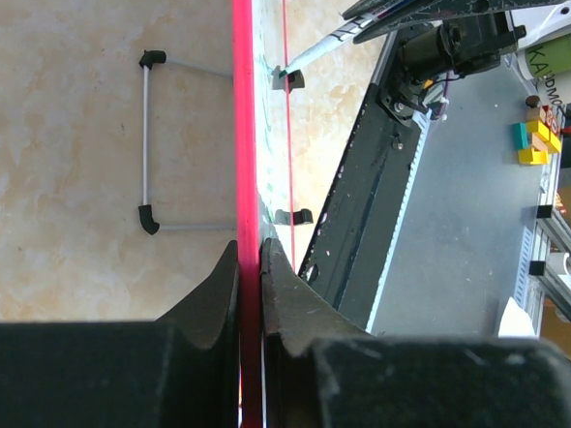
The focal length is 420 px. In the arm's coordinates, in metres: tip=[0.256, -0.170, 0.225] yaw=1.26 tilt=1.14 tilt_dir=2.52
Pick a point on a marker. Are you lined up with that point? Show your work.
Marker: pixel (359, 23)
Going straight down, the gripper lands at: (101, 258)
Error right in the picture ~ 0.106 m
Error up in the picture ~ 0.147 m
Picture right, in the arm's axes = (cos(yaw), sin(yaw)) = (cos(1.26), sin(1.26)) = (0.306, 0.952)
Picture up, in the arm's axes = (-sin(yaw), cos(yaw)) = (-0.952, 0.306)
Move = error right * picture right + error up * picture up = 0.106 * (0.306, 0.952) + 0.147 * (-0.952, 0.306) = (-0.108, 0.146) m
Goal = tip + move = (0.256, -0.170) + (-0.108, 0.146) = (0.148, -0.024) m
Length of the move = sqrt((-0.108)**2 + 0.146**2) = 0.182 m
Lined up (within 0.02 m)? 0.182 >= 0.02, so no
